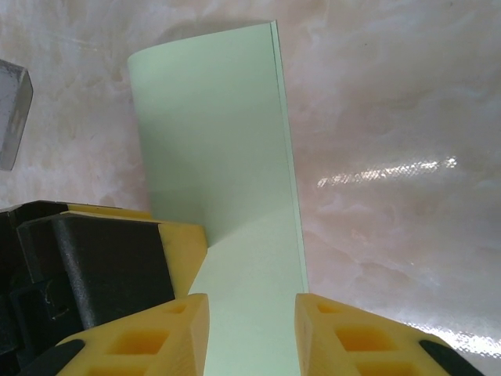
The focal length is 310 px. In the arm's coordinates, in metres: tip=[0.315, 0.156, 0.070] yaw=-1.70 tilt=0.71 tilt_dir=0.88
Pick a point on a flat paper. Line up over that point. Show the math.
Flat paper: at (219, 133)
Going straight down, the gripper lands at: (331, 255)
Gap right in the picture ≈ -0.066 m
Gap up in the picture ≈ 0.060 m
Picture right, in the arm's axes = (cos(yaw), sin(yaw)) = (cos(-1.70), sin(-1.70)) = (-0.129, -0.992)
Picture up, in the arm's axes = (-sin(yaw), cos(yaw)) = (0.992, -0.129)
Move = gap right × picture right + gap up × picture up = -0.066 × (-0.129, -0.992) + 0.060 × (0.992, -0.129) = (0.068, 0.058) m
New position = tip + move = (0.315, 0.156) + (0.068, 0.058) = (0.383, 0.214) m
Distance to move = √(0.068² + 0.058²) = 0.089 m
Lined up already (within 0.02 m)? 0.089 ≥ 0.02, so no
